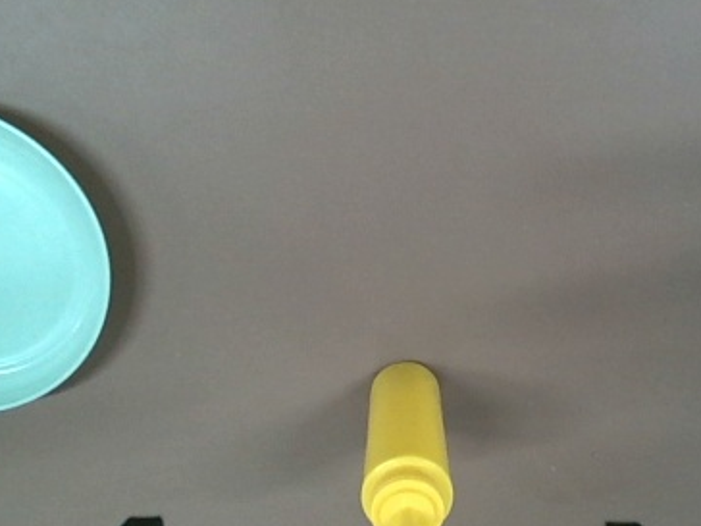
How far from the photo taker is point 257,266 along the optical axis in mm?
497

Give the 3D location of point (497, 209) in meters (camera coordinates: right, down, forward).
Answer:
(0.096, -0.035, 0.476)

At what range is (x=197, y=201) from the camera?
1.599 feet

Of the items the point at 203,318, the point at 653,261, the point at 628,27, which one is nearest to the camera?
the point at 628,27

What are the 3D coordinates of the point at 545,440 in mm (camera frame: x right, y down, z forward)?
(140, 127, 519)

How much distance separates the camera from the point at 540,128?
46.0cm

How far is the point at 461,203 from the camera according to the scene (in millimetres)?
476

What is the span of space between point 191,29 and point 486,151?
0.193 m

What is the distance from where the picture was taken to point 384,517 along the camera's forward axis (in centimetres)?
37.6

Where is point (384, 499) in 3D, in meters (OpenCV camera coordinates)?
(0.018, 0.121, 0.380)

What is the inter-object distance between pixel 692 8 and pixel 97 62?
36.3 centimetres

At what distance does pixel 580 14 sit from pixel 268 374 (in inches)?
12.18

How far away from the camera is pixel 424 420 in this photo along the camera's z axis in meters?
0.432

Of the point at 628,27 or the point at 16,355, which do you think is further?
the point at 16,355

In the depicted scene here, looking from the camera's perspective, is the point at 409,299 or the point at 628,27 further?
the point at 409,299

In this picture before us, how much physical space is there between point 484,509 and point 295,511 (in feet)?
0.450

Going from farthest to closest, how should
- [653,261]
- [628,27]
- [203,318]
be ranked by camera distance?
[203,318], [653,261], [628,27]

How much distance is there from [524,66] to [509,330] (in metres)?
0.174

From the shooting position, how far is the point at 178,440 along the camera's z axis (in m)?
0.535

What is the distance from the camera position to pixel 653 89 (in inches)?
17.69

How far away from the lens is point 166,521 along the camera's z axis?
55.4cm

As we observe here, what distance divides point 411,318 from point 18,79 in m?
0.283
